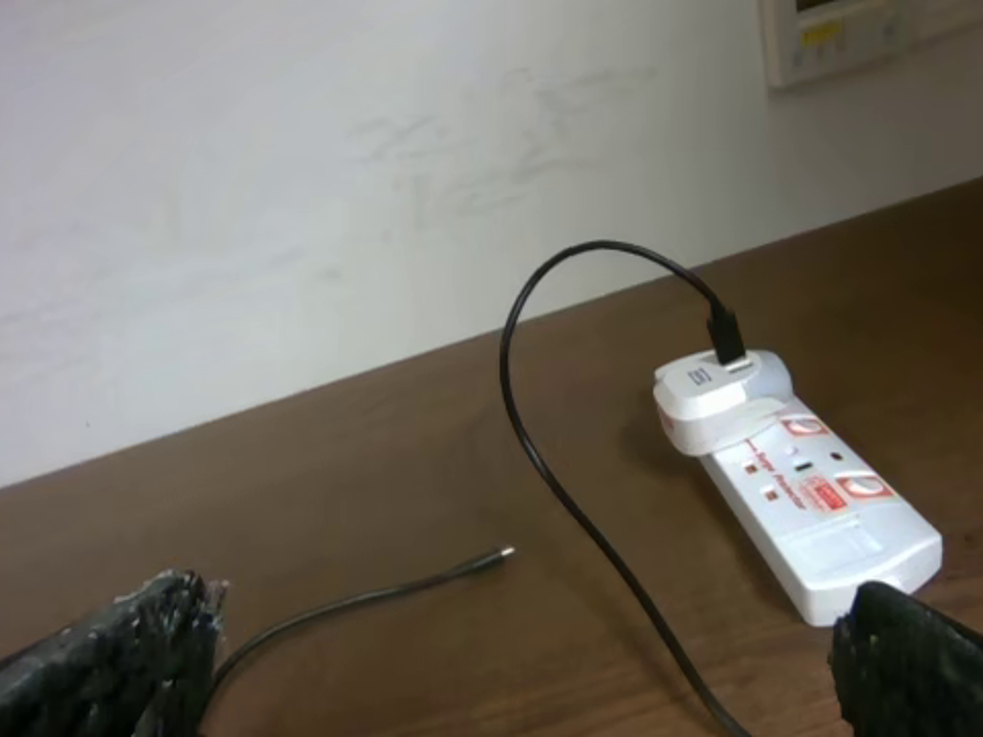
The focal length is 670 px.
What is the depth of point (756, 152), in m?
0.606
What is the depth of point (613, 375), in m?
0.504
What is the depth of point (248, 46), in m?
0.505
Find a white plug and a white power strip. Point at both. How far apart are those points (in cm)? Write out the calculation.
White plug: at (717, 400), depth ≈ 34.6 cm
White power strip: at (840, 535), depth ≈ 28.5 cm
Difference in the image plane ≈ 6.6 cm
Depth difference = 34.6 - 28.5 = 6.1 cm
Straight-line distance = sqrt(difference in the image plane^2 + depth difference^2) = sqrt(6.6^2 + 6.1^2) = 9.0 cm
